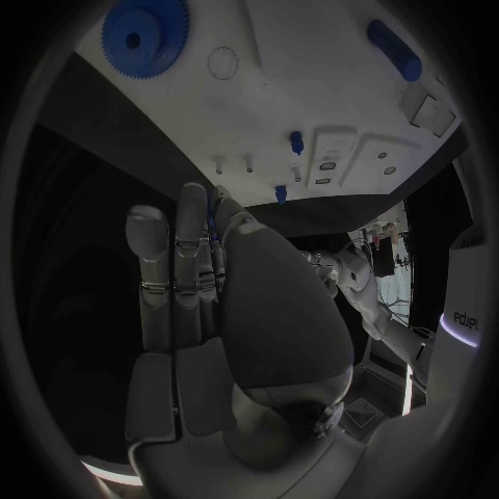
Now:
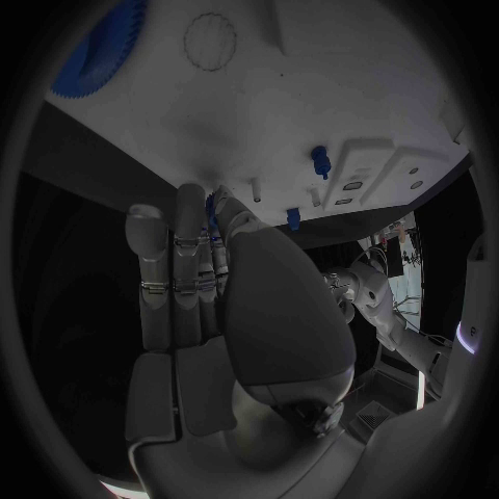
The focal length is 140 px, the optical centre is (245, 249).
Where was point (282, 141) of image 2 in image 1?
[268, 127]
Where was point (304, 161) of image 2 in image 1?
[284, 143]
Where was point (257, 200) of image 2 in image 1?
[249, 170]
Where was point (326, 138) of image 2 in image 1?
[301, 126]
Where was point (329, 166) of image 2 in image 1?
[302, 146]
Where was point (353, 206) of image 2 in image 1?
[333, 188]
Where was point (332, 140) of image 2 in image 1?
[305, 127]
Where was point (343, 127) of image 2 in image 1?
[312, 117]
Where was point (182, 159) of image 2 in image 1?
[197, 134]
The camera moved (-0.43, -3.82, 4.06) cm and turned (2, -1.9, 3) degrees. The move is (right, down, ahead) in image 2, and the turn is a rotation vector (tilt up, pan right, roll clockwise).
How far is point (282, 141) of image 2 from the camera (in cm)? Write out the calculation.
Same point in image 1: (268, 127)
Lens distortion: too large to triangulate
Depth by eye ≈ 9.1 cm
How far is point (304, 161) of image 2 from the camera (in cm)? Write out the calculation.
Same point in image 1: (284, 143)
Lens distortion: too large to triangulate
Depth by eye ≈ 11.0 cm
